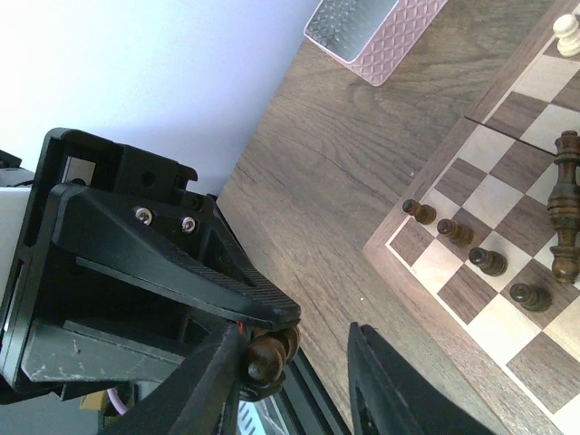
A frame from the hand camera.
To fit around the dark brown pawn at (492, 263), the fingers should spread 14 millimetres.
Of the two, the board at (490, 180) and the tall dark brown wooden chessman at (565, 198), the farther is the board.
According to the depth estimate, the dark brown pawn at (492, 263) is 220 millimetres from the camera.
